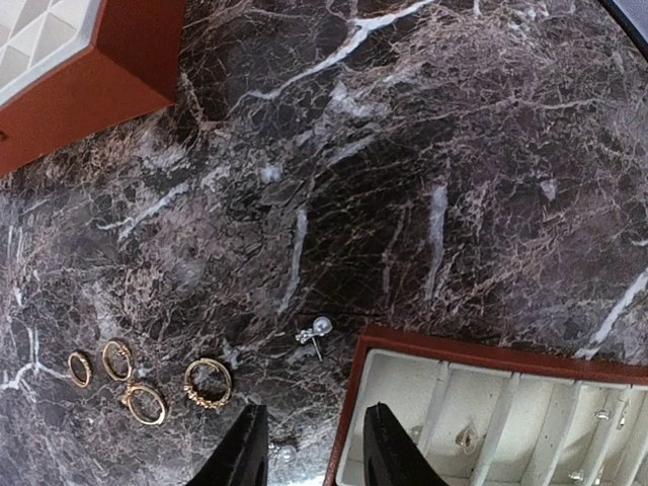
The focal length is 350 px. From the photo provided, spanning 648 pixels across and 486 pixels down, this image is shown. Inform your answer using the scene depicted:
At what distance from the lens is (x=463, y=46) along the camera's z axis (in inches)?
4.82

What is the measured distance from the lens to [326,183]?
132 millimetres

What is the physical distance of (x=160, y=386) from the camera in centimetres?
14.3

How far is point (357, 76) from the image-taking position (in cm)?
13.2

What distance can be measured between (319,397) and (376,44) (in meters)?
0.148

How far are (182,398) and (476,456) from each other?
0.422 feet

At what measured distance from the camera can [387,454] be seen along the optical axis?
0.069m

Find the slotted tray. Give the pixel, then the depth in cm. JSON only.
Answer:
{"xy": [446, 350], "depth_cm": 10.3}

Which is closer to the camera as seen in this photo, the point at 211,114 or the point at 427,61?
the point at 427,61

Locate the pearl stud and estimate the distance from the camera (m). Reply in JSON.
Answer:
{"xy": [319, 328], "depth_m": 0.125}

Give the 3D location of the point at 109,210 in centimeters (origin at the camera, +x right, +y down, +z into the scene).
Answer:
(-10.5, -1.7, 15.6)

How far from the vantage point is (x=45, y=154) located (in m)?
0.171

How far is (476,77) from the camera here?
0.396ft

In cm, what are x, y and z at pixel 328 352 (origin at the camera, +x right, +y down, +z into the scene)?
(0.5, 4.1, 12.7)

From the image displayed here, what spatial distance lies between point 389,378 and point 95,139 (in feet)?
0.624

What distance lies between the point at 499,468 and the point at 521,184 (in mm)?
112

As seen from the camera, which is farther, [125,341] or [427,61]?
[125,341]

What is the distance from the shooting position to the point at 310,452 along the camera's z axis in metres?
0.126
